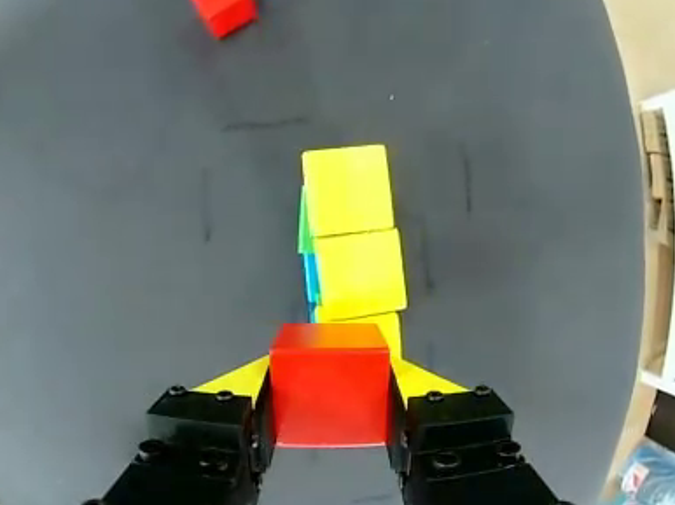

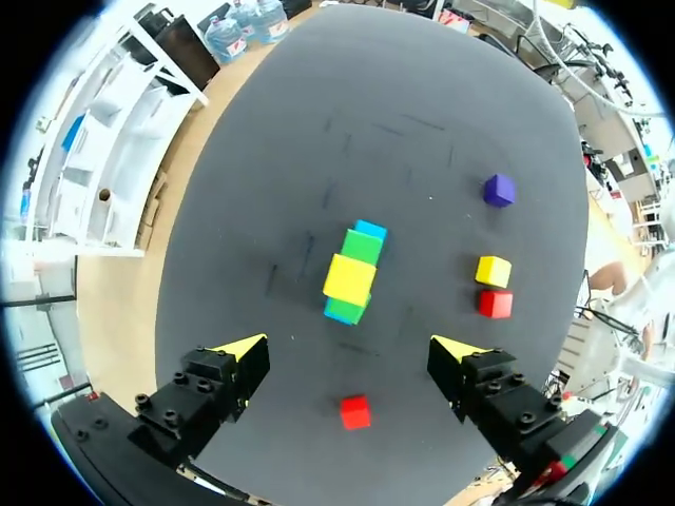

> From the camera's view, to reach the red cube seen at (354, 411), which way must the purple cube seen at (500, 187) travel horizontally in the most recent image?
left
